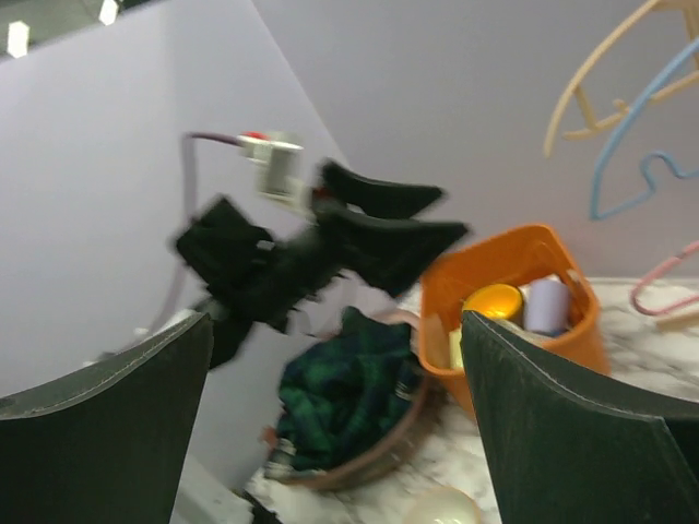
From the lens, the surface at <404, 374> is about 75.7 cm away.
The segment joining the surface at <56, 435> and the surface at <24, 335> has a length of 83.9 cm.
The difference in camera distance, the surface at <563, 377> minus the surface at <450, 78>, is -73.3 cm.
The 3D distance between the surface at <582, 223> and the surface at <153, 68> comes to 92.4 cm.
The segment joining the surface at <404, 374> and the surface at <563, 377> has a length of 69.5 cm.
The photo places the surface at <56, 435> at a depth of 7.1 cm.
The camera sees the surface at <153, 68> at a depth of 87.7 cm.
